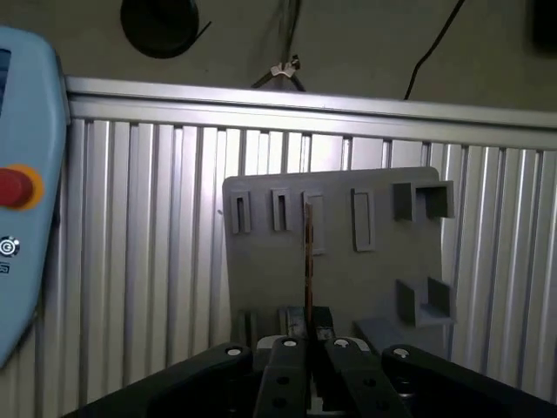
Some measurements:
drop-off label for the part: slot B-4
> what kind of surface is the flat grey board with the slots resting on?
a silvery, grooved table top
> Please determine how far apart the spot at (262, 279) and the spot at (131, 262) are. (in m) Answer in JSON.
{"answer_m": 0.122}
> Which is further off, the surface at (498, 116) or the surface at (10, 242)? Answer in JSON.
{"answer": "surface at (498, 116)"}
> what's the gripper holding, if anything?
a thin, brownish upright strip
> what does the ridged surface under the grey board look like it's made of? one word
metal
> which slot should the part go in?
the part should go in slot B-4.
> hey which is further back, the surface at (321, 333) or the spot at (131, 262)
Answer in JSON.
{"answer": "spot at (131, 262)"}
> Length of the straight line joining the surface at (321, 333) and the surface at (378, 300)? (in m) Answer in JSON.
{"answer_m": 0.219}
